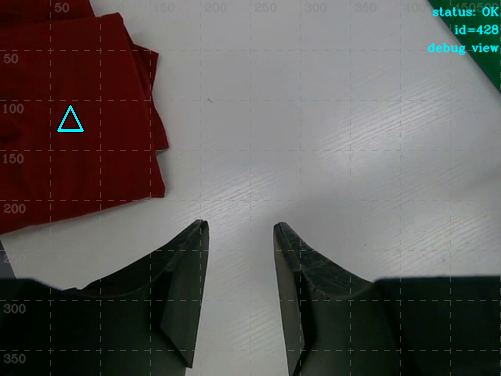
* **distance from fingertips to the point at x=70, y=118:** 22.8 cm
